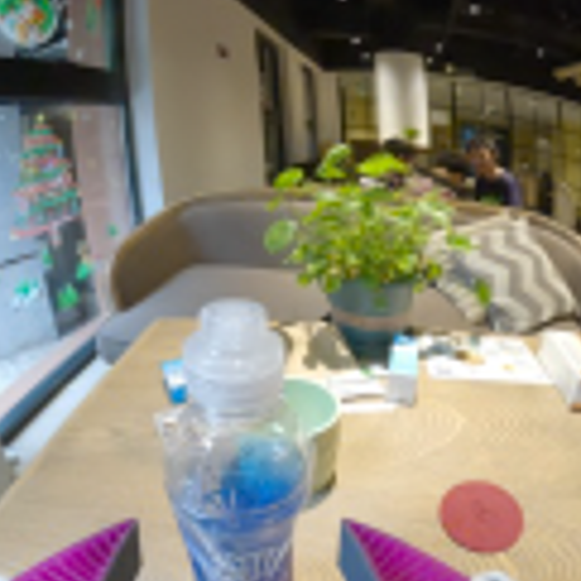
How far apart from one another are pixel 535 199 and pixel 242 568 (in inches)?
268.97

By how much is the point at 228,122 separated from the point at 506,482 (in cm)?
281.0

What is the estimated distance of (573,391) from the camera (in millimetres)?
471

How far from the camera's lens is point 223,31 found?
8.359 ft

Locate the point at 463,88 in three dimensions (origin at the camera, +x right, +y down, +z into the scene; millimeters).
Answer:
(2683, -3194, 5459)

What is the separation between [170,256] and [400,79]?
15.773ft

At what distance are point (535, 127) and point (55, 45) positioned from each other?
647.6 centimetres

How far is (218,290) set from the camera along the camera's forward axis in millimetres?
1404

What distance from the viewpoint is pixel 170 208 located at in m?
1.618

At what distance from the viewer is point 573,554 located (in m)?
0.255

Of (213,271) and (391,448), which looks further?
(213,271)

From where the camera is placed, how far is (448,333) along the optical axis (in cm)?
69.6

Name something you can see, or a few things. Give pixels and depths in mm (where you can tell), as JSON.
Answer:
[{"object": "small cup", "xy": [304, 429]}, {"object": "leafy green potted plant", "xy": [362, 237], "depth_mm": 550}, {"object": "flat red disc", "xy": [482, 516], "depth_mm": 320}, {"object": "clear plastic water bottle", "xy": [232, 520]}]

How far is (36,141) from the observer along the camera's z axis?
113.8 centimetres

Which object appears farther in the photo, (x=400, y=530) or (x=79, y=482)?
(x=79, y=482)

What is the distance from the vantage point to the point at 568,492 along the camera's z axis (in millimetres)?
333

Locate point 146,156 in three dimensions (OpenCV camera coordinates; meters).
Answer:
(-0.634, -0.641, 1.784)

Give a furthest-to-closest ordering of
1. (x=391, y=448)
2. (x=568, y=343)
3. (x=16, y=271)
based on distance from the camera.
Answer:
(x=16, y=271), (x=568, y=343), (x=391, y=448)
